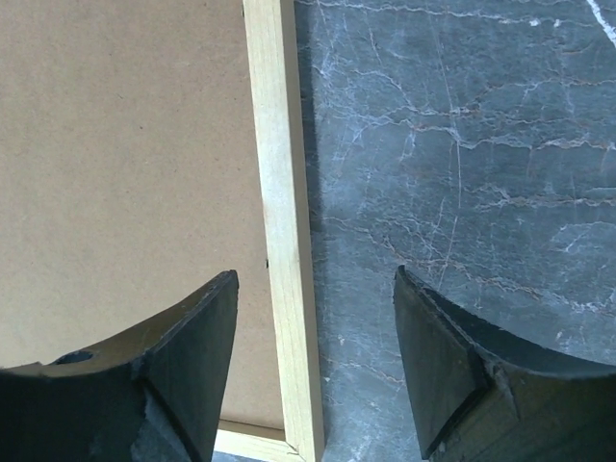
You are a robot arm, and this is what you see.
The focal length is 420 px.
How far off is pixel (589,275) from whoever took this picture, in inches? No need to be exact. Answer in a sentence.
The distance between the lens and pixel (589,275) is 6 inches.
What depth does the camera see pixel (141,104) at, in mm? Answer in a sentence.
Pixel (141,104) has a depth from the camera of 196 millimeters.
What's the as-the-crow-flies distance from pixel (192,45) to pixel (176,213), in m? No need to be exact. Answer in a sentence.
The real-world distance between pixel (192,45) and pixel (176,213) is approximately 0.08 meters.
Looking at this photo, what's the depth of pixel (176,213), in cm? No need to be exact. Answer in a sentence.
Pixel (176,213) appears at a camera distance of 21 centimeters.
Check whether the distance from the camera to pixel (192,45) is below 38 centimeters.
yes
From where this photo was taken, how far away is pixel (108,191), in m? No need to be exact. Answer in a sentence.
The range from the camera to pixel (108,191) is 0.21 meters.
